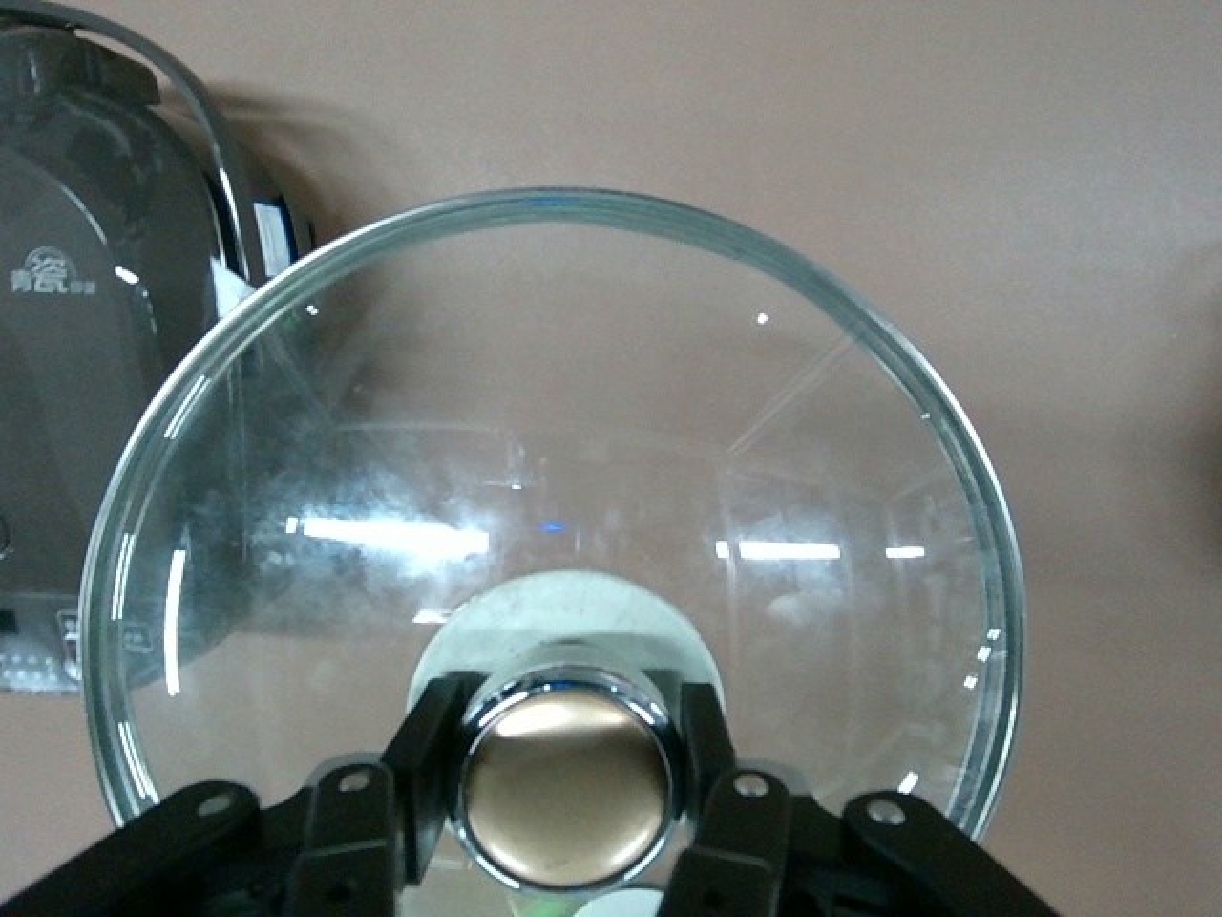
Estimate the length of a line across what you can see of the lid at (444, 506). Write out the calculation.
Actual span ≈ 23.2 cm
Edges: (105, 501), (1006, 515)
Apparent span = √((1006 − 105)² + (515 − 501)²) = 901 px
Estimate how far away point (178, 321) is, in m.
0.387
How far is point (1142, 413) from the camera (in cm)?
53.0
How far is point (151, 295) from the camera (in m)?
0.376
